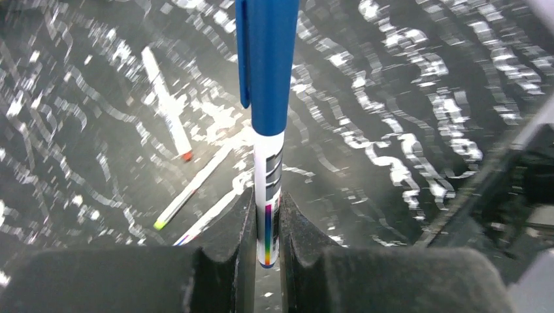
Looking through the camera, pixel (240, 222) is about 9.5 centimeters away.
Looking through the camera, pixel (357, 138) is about 34.9 centimeters away.
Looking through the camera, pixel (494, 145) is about 39.3 centimeters away.
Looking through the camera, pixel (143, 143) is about 29.6 centimeters away.
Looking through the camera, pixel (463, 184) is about 37.5 centimeters away.
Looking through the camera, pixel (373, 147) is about 35.2 centimeters away.
